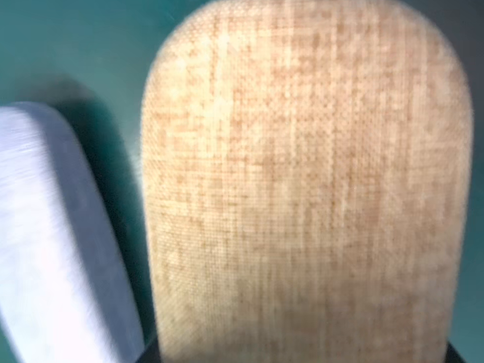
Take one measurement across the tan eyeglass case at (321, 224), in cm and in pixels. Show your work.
Physical size ≈ 6.3 cm
Edge pixels: (146, 224), (464, 224)
Apparent size = 464 - 146 = 318 px
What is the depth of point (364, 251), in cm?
6.0
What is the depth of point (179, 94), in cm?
6.0
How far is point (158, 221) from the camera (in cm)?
6.5
